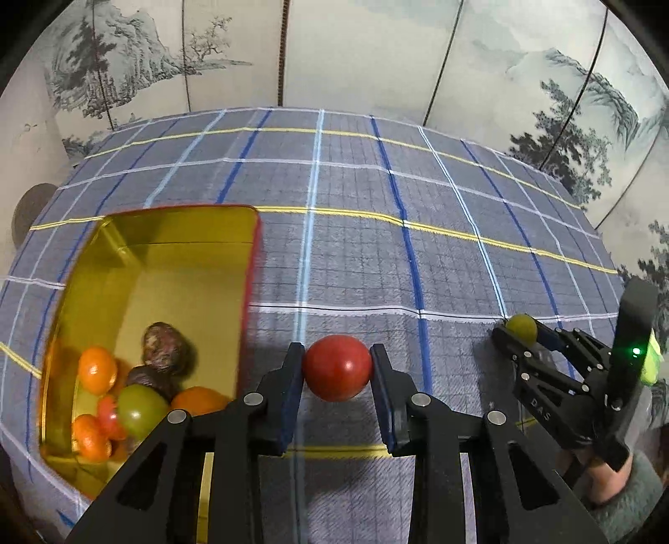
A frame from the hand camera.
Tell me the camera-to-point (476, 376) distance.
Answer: Estimated at 186 mm.
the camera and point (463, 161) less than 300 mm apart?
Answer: Nope.
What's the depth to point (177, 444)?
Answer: About 51 mm from the camera.
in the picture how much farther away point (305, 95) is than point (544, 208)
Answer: That's about 284 mm.
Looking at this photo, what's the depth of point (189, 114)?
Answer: It's roughly 411 mm from the lens.
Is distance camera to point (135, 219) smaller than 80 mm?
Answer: Nope.
